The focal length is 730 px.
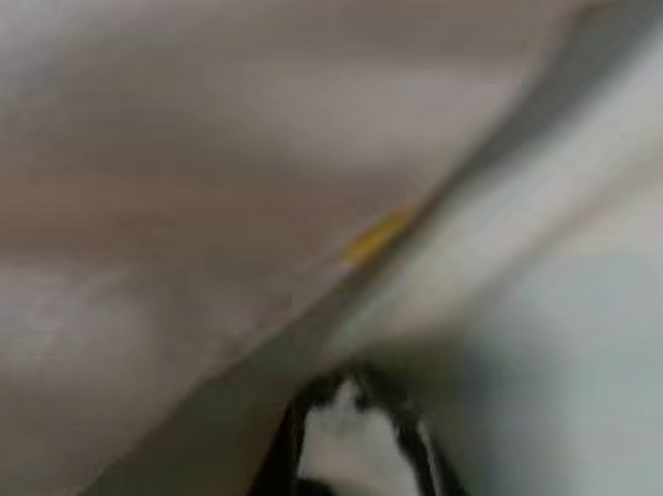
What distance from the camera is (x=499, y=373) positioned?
0.297 feet

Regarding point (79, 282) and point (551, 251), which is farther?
point (551, 251)

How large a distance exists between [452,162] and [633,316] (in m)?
0.030

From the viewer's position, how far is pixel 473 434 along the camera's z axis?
0.087 meters

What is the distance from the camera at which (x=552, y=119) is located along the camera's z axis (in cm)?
8.1

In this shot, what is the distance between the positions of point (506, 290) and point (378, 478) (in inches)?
1.04

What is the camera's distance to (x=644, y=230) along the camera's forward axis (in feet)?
0.296

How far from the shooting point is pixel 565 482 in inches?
3.46

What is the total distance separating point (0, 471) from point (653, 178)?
0.266 ft

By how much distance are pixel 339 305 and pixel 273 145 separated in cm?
2.1

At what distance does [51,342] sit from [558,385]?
0.182 ft

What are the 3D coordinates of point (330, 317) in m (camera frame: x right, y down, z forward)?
(0.000, 0.008, 0.081)

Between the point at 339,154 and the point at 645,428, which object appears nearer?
the point at 339,154

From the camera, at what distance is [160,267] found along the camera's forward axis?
0.071 meters

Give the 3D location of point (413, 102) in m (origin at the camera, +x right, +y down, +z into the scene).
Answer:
(0.008, -0.014, 0.072)

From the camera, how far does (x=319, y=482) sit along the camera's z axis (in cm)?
7.2

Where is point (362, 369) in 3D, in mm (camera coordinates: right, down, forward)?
(4, 14, 83)

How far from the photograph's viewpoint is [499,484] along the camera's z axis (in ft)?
0.286

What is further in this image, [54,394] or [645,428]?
[645,428]

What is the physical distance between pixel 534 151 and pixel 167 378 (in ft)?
0.154

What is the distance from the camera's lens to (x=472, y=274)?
0.079 m
